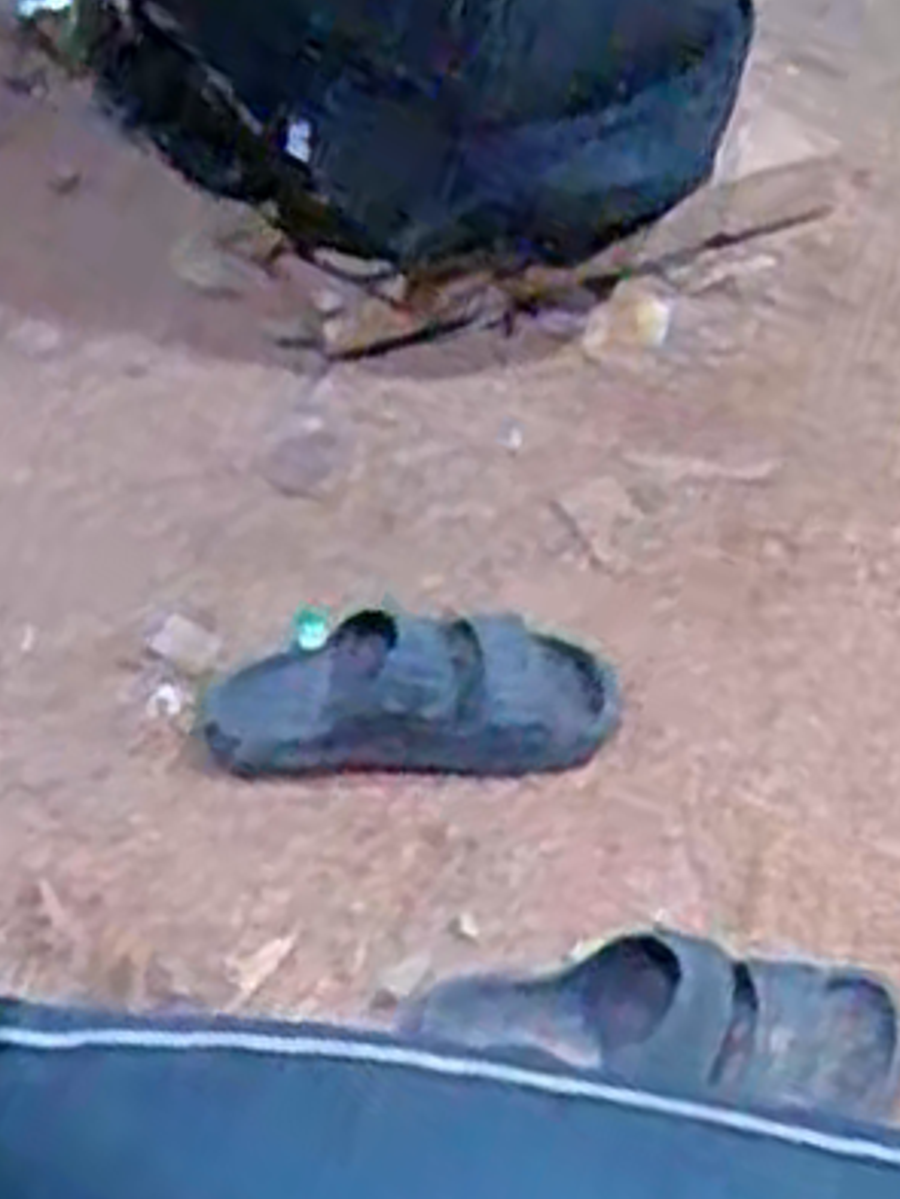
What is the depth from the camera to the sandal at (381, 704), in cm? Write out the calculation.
Opposite edges: (197, 704), (621, 704)
Real span parallel to the image plane ≈ 27.9 cm
Span in the image = 621 - 197 = 424 px
Focal length ≈ 2100 px
Depth = focal length * real span / span in the image = 2100 * 27.9 / 424 = 138.2 cm
